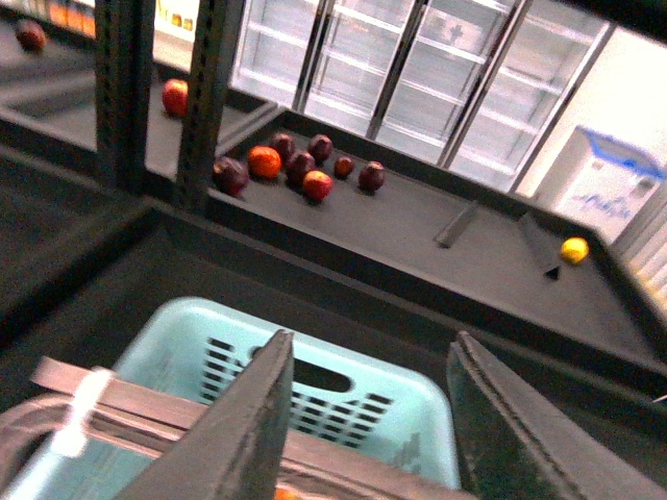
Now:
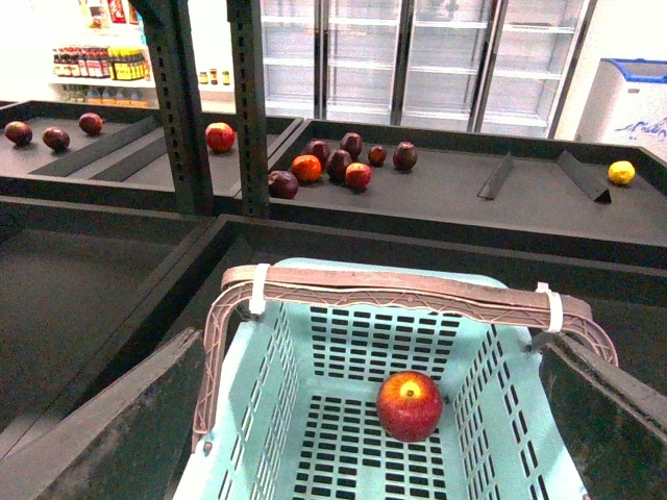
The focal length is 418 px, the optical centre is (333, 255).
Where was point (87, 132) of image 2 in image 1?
[23, 48]
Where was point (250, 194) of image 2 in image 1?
[184, 182]
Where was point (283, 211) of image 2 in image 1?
[220, 210]
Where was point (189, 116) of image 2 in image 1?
[131, 72]
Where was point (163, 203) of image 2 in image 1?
[81, 162]
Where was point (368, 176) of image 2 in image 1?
[327, 189]
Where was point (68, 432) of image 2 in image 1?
out of view
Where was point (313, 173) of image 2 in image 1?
[270, 170]
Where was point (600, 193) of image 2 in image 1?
[551, 267]
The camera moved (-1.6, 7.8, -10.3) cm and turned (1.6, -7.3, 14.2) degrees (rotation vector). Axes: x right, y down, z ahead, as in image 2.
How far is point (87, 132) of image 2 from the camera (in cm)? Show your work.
Match in image 1: (23, 48)
Lens distortion: small
With the camera's turn undone = (23, 48) rotated by (-1.6, 7.3, -14.2) degrees = (66, 147)
Shift in x = 66 - 87 = -21 px
Pixels from centre = 66 - 333 = -267 px
Depth = (focal length * move right - pixels from centre * move ahead) / shift = (418 * (-1.6) - (-267) * (-10.3)) / (-21) = (-668.8 - 2750.1) / (-21) = -3418.9 / (-21) = 162.8 cm
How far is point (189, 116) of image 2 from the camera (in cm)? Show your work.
Match in image 1: (131, 72)
Lens distortion: small
With the camera's turn undone = (131, 72) rotated by (-1.6, 7.3, -14.2) degrees = (160, 140)
Shift in x = 160 - 189 = -29 px
Pixels from centre = 160 - 333 = -173 px
Depth = (focal length * move right - pixels from centre * move ahead) / shift = (418 * (-1.6) - (-173) * (-10.3)) / (-29) = (-668.8 - 1781.9) / (-29) = -2450.7 / (-29) = 84.5 cm
